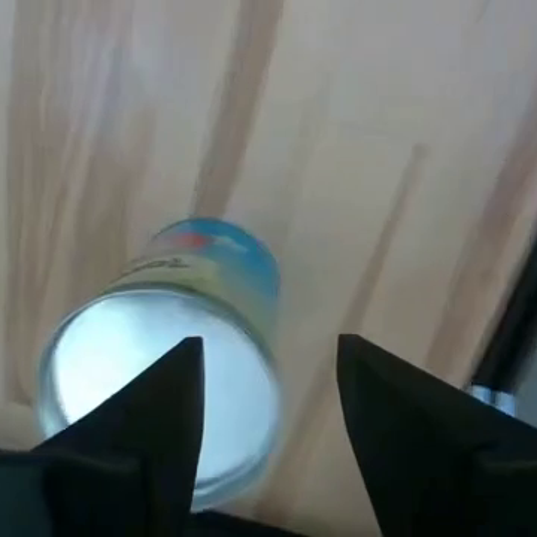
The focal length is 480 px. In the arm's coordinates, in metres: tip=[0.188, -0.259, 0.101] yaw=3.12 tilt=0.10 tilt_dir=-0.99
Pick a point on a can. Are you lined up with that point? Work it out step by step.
Can: at (196, 290)
Where the gripper would land: (267, 306)
Offset right in the picture ≈ -0.019 m
Offset up in the picture ≈ 0.009 m
Picture right, in the arm's axes = (cos(yaw), sin(yaw)) = (cos(3.12), sin(3.12)) = (-1.000, 0.022)
Picture up, in the arm's axes = (-sin(yaw), cos(yaw)) = (-0.022, -1.000)
Move = offset right × picture right + offset up × picture up = -0.019 × (-1.000, 0.022) + 0.009 × (-0.022, -1.000) = (0.019, -0.009) m
New position = tip + move = (0.188, -0.259) + (0.019, -0.009) = (0.207, -0.268) m
Distance to move = √(0.019² + (-0.009)²) = 0.021 m
Lined up (within 0.02 m)? 0.021 ≥ 0.02, so no
